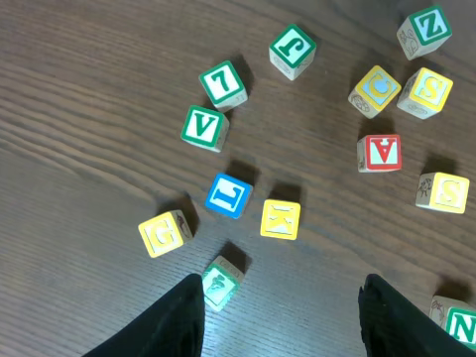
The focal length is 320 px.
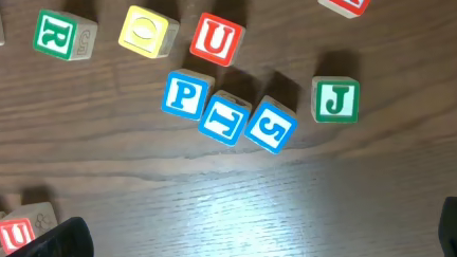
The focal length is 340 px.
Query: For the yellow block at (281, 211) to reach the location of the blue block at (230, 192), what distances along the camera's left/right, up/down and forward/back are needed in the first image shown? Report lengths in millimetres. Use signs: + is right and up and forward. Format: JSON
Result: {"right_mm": -42, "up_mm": 15, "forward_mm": 1}
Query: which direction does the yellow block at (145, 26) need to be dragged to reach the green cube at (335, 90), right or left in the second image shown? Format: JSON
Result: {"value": "right"}
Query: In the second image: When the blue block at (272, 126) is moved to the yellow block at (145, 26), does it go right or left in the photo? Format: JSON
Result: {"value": "left"}
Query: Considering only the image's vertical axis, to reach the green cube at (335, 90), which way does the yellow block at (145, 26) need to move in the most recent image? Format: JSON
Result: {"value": "down"}
